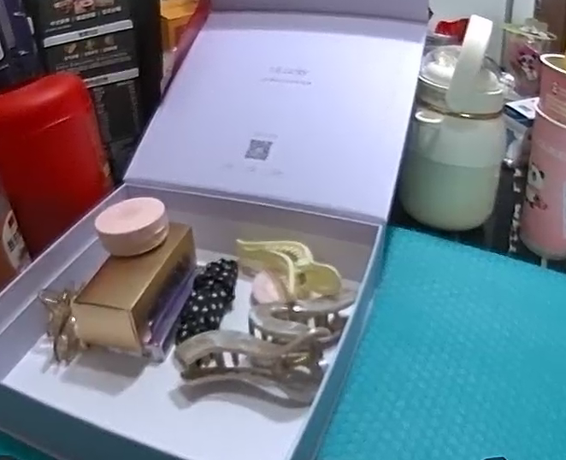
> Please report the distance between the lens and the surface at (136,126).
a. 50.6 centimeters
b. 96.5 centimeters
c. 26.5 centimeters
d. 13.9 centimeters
a
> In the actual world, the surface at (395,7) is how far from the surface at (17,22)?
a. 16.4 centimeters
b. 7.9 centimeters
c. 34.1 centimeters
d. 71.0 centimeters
c
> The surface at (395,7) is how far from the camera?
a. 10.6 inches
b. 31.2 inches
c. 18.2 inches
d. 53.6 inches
c
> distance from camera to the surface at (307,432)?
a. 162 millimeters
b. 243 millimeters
b
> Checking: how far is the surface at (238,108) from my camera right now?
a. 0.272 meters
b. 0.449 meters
b
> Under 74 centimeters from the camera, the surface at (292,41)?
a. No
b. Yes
b
